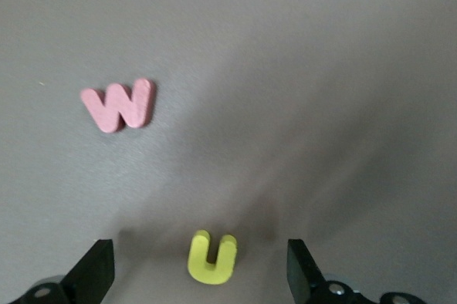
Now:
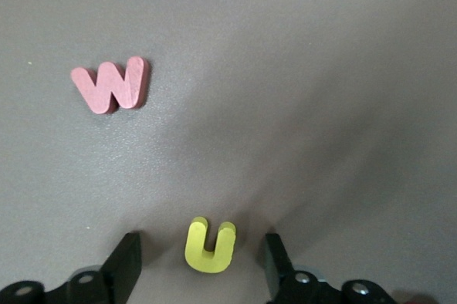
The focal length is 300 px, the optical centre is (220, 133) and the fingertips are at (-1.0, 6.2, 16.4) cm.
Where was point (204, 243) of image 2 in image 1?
[206, 256]
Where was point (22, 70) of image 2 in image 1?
[34, 90]
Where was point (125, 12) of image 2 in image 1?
[132, 36]
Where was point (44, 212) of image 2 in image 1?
[53, 225]
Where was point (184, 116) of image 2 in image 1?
[188, 135]
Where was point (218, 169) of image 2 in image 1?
[220, 182]
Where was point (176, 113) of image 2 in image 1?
[180, 131]
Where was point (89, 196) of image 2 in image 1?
[97, 210]
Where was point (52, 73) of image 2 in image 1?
[62, 93]
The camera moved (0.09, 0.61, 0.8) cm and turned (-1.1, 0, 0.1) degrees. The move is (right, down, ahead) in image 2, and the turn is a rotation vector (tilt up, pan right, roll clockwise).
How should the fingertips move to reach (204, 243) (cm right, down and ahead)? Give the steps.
In image 1: (206, 256)
Lens distortion: small
Without the rotation = (206, 256) rotated by (1.1, 0, -0.1) degrees = (206, 249)
Disparity in y = 249 - 243 = 6 px, too small to triangulate
Estimated depth ≈ 14.9 cm
Right of the camera = (x - centre x) * depth / focal length = (204 - 220) * 14.9 / 300 = -0.8 cm
Down from the camera = (y - centre y) * depth / focal length = (243 - 133) * 14.9 / 300 = 5.5 cm
From the fingertips = (right, down, depth) - fingertips = (-0.8, 5.5, 14.9) - (-1.0, 6.2, 16.4) = (0.2, -0.7, -1.5) cm
Between the fingers? yes
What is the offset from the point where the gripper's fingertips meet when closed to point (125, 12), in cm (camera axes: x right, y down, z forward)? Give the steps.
In image 1: (132, 36)
Lens distortion: small
Without the rotation = (132, 36) rotated by (1.1, 0, -0.1) degrees = (131, 30)
Disparity in y = 30 - 12 = 18 px
Pixels from centre = 30 - 133 = -103 px
Depth = (focal length * move down - pixels from centre * move ahead) / disparity = (300 * 0.61 - (-103) * 0.8) / 18 = (183 - (-82.4)) / 18 = 265.4 / 18 = 14.7 cm
Right of the camera = (x - centre x) * depth / focal length = (125 - 220) * 14.7 / 300 = -4.7 cm
Down from the camera = (y - centre y) * depth / focal length = (12 - 133) * 14.7 / 300 = -5.9 cm
From the fingertips = (right, down, depth) - fingertips = (-4.7, -5.9, 14.7) - (-1.0, 6.2, 16.4) = (-3.7, -12.1, -1.7) cm
Between the fingers? no
